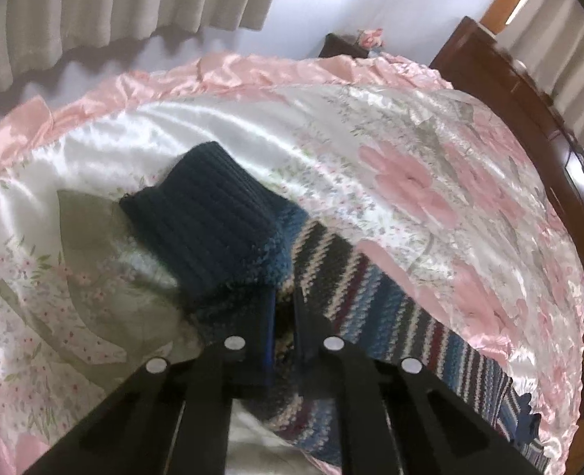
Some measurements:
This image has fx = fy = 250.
Estimate depth: the pink floral bedspread at (405, 178). -> 30 centimeters
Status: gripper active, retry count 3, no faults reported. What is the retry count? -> 3 retries.
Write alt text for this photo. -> A dark striped knit item lies on a shiny floral bedspread, with a black gripper in the foreground.
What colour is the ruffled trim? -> The ruffled trim is pink.
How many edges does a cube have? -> A cube has 12 edges.
What depth does the camera see pixel (105, 92) at? -> 15 centimeters
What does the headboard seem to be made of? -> Dark polished wood.
How much distance separates the camera from pixel (211, 201)? -> 13 centimeters
